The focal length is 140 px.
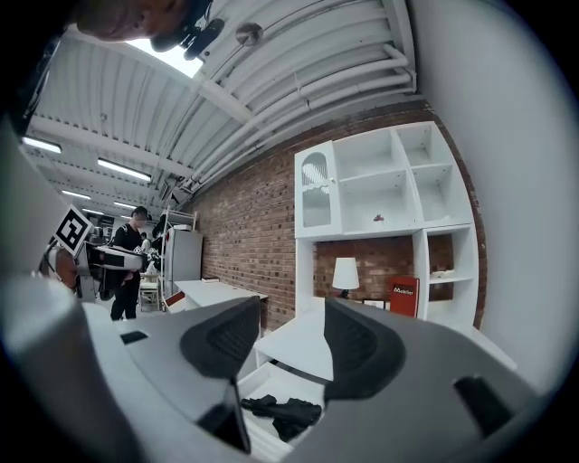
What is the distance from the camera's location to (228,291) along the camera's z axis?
4.580 ft

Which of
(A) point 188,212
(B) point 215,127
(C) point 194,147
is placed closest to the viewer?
(B) point 215,127

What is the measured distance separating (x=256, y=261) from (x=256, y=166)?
1.288 meters

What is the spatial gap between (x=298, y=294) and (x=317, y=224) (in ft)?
1.474

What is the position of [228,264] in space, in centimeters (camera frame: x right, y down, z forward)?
(-89.2, 47.5, 176.7)

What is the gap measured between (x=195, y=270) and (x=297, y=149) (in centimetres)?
247.9

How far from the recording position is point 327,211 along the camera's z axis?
0.774m

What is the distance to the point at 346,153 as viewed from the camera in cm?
91.5

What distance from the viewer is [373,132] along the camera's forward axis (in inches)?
27.48

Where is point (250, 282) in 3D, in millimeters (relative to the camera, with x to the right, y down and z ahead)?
(-491, 604, 1484)

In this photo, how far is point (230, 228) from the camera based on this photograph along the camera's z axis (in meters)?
1.874

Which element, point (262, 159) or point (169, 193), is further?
point (169, 193)

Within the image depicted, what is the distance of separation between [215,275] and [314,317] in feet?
5.828

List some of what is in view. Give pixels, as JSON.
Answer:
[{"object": "umbrella", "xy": [285, 415]}, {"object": "person", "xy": [127, 298]}]

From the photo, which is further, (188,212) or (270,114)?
(188,212)

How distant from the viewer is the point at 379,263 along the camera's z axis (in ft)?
2.776

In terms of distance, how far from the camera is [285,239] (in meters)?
1.310

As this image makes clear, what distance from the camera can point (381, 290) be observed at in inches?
31.68
